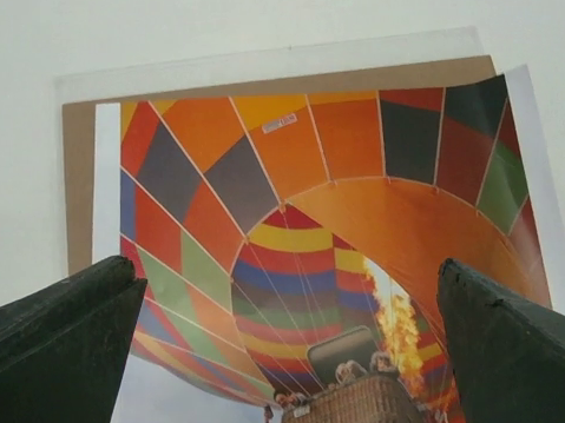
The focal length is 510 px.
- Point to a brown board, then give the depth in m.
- 78,180, 0.336 meters
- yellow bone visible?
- No.
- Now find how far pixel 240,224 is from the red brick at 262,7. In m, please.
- I can't find the red brick in this picture.
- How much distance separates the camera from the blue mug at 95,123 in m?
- I can't answer that: there isn't a blue mug in the photo.
